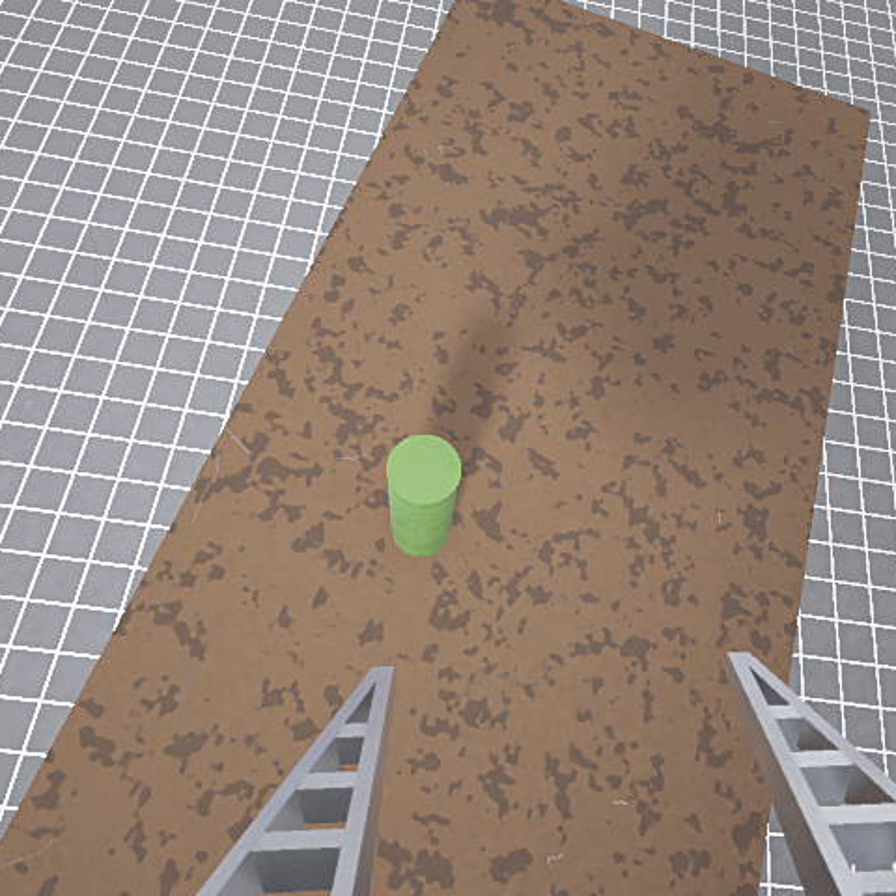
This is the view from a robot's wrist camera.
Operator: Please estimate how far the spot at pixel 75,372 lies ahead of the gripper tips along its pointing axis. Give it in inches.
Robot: 7.0 in
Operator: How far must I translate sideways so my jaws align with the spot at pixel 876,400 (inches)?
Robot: 6.8 in to the right
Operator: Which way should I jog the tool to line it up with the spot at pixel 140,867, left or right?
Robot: left
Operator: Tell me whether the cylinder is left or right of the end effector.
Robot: left
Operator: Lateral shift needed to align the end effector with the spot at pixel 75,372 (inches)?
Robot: 7.1 in to the left
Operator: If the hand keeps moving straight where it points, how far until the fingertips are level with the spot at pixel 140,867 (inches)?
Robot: 1.8 in
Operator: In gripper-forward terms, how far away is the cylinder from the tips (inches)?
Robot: 3.5 in
